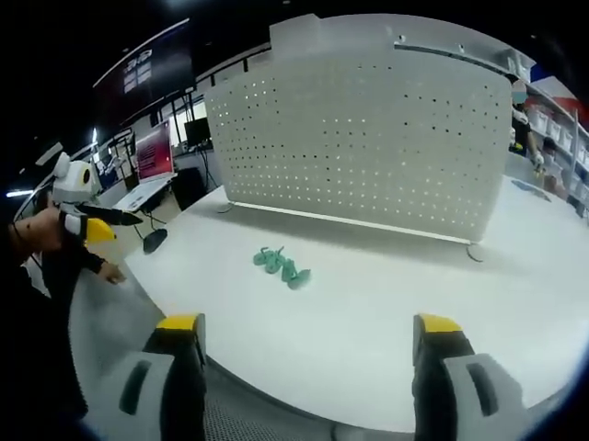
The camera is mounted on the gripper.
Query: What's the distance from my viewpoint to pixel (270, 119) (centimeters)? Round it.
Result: approx. 38 centimeters
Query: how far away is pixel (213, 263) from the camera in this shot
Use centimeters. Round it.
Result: approx. 38 centimeters
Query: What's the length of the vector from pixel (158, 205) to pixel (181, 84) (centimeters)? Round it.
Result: approx. 342 centimeters
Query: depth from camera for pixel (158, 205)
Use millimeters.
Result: approx. 2905 millimeters
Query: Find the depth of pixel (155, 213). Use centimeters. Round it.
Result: approx. 260 centimeters
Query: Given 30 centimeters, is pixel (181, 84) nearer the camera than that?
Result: no
